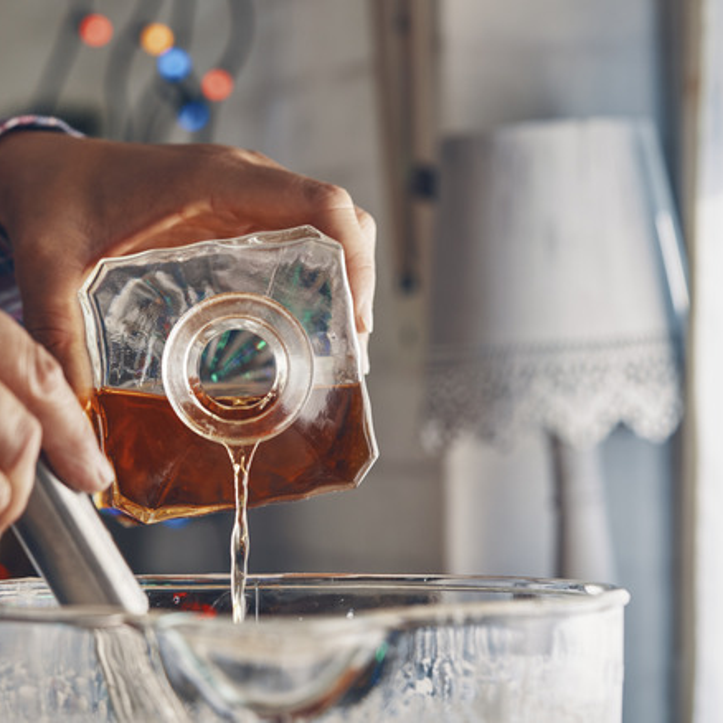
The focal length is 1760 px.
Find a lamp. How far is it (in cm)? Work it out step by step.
Pixel: (557, 304)
Edge pixels: (550, 122), (567, 575)
Size in the image = √((567 − 550)² + (575 − 122)²) = 453 px
Physical size ≈ 40.7 cm
Depth = focal length × physical size ÷ size in the image = 1760 × 40.7 ÷ 453 = 158.1 cm
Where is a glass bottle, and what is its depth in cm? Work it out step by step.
Pixel: (226, 372)
Edge pixels: (98, 431), (352, 316)
Size in the image = √((352 − 98)² + (431 − 316)²) = 279 px
Physical size ≈ 9.7 cm
Depth = focal length × physical size ÷ size in the image = 1760 × 9.7 ÷ 279 = 61.2 cm
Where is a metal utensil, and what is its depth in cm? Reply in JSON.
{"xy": [48, 504], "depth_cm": 52.8}
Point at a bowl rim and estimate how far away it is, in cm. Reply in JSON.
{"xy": [426, 613], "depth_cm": 44.3}
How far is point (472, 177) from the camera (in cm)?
163.7
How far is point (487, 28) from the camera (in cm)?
191.2
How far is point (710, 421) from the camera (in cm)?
157.5
